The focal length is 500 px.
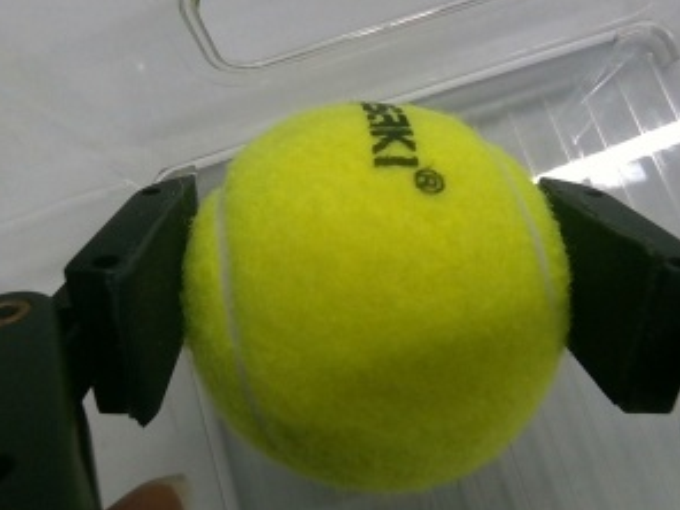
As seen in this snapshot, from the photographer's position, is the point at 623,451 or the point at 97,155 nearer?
the point at 623,451

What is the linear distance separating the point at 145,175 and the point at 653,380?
0.418 ft

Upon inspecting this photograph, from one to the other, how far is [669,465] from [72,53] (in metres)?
0.195

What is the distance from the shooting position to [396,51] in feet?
0.464

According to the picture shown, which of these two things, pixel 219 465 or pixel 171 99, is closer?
pixel 219 465

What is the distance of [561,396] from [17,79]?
17.7 centimetres

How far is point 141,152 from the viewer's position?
0.140m

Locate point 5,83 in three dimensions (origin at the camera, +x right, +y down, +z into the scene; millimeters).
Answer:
(-101, -52, 148)

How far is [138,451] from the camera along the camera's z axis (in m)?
0.124

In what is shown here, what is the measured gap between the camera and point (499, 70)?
13.8cm

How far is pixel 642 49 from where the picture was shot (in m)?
0.138

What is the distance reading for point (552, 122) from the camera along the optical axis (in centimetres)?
13.5

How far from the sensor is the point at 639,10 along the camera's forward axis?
0.461 ft

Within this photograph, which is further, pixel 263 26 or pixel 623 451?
pixel 263 26

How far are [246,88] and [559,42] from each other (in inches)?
3.49

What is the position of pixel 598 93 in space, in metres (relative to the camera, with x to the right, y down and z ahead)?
(0.070, -0.044, 0.136)

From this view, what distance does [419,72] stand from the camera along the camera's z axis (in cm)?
14.0
